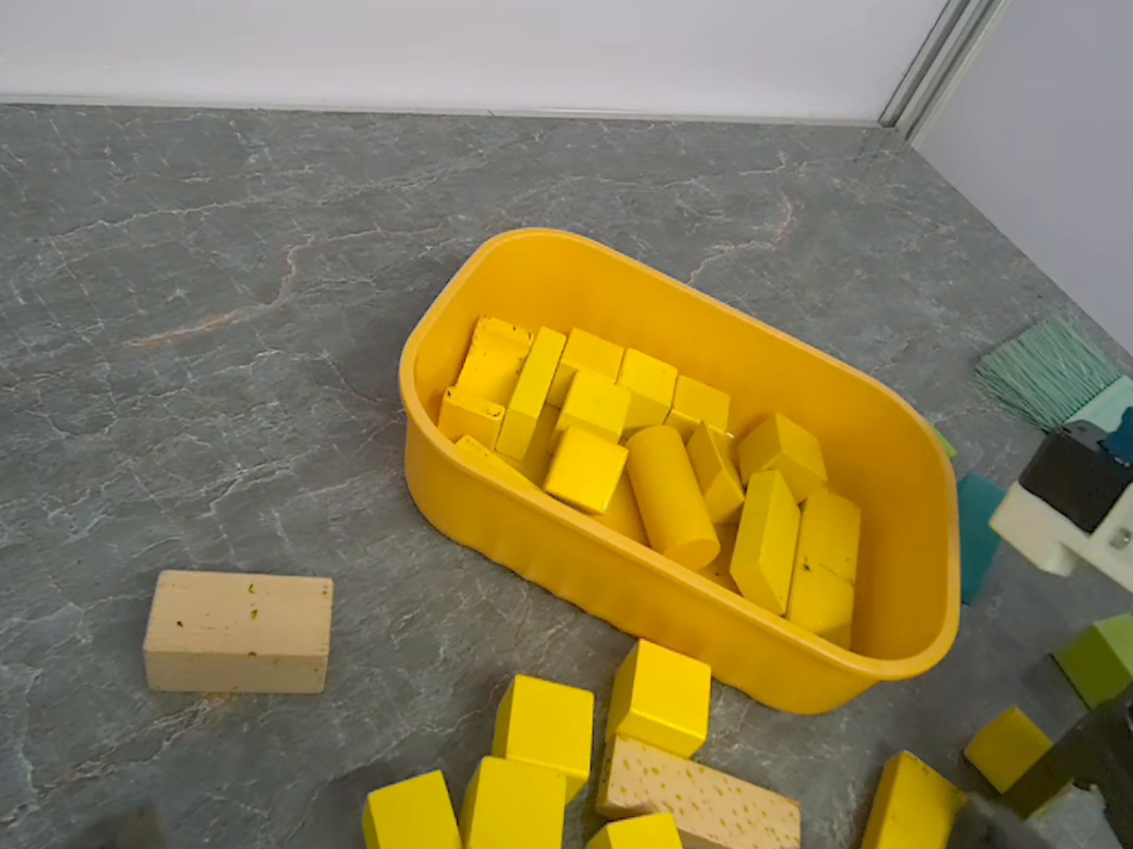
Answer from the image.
Who's closer to the camera, the yellow-orange oval plastic tub at (542, 279) or the plain tan wooden block at (240, 632)? Use a full sentence.
Of the yellow-orange oval plastic tub at (542, 279) and the plain tan wooden block at (240, 632), the one in front from the camera's view is the plain tan wooden block.
Sanity check: how long is the plain tan wooden block at (240, 632) really? Use a full sentence.
The length of the plain tan wooden block at (240, 632) is about 5.9 centimeters.
dist the plain tan wooden block at (240, 632) to the green wooden cube at (1107, 657)? Use a full sentence.
A string stretched from the plain tan wooden block at (240, 632) to the green wooden cube at (1107, 657) would measure 39.1 centimeters.
what is distance of the green wooden cube at (1107, 657) to the camera
Use a full sentence.
The picture puts the green wooden cube at (1107, 657) at a depth of 38.4 centimeters.
